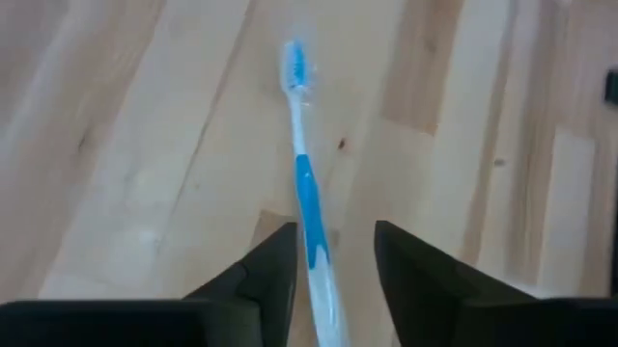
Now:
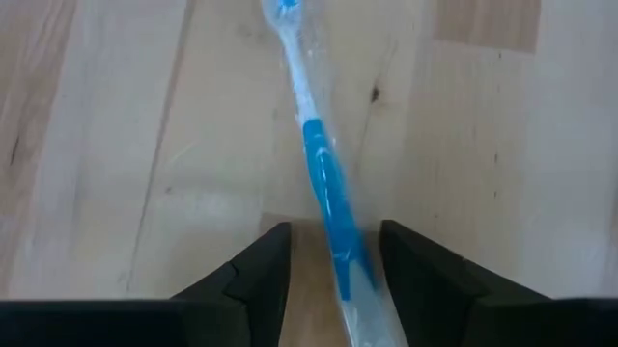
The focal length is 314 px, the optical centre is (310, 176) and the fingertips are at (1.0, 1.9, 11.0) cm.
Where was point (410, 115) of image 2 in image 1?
[361, 160]
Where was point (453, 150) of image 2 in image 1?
[384, 187]
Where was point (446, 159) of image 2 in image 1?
[379, 191]
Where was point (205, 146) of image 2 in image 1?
[227, 160]
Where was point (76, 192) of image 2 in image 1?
[127, 179]
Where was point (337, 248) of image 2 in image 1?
[307, 236]
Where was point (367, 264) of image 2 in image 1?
[326, 248]
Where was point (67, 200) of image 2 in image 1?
[119, 184]
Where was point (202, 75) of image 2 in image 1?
[232, 113]
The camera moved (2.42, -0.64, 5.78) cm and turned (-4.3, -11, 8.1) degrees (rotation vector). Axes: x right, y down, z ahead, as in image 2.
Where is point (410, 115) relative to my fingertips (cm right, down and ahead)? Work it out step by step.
Same point in image 1: (361, 160)
Lens distortion: small
Without the rotation = (361, 160) rotated by (4.3, 11, -8.1) degrees = (421, 123)
Shift in x = 421 - 410 = 11 px
Pixels from centre = 421 - 310 = 111 px
Depth = (focal length · move right - pixels from centre · move ahead) / shift = (314 · 2.42 - 111 · 5.78) / 11 = (759.88 - 641.58) / 11 = 118.3 / 11 = 10.8 cm
Right of the camera = (x - centre x) · depth / focal length = (410 - 310) · 10.8 / 314 = 3.4 cm
Down from the camera = (y - centre y) · depth / focal length = (115 - 176) · 10.8 / 314 = -2.1 cm
From the fingertips = (right, down, depth) - fingertips = (3.4, -2.1, 10.8) - (1.0, 1.9, 11.0) = (2.4, -4.0, -0.2) cm
Would the fingertips close on that exact spot? no
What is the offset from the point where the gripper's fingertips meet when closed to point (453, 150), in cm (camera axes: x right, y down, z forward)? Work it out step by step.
Same point in image 1: (384, 187)
Lens distortion: small
Without the rotation = (384, 187) rotated by (4.3, 11, -8.1) degrees = (451, 148)
Shift in x = 451 - 453 = -2 px, too small to triangulate
Depth by eye ≈ 10.8 cm
Right of the camera = (x - centre x) · depth / focal length = (453 - 310) · 10.8 / 314 = 4.9 cm
Down from the camera = (y - centre y) · depth / focal length = (150 - 176) · 10.8 / 314 = -0.9 cm
From the fingertips = (right, down, depth) - fingertips = (4.9, -0.9, 10.8) - (1.0, 1.9, 11.0) = (3.9, -2.8, -0.2) cm
Would the fingertips close on that exact spot? no
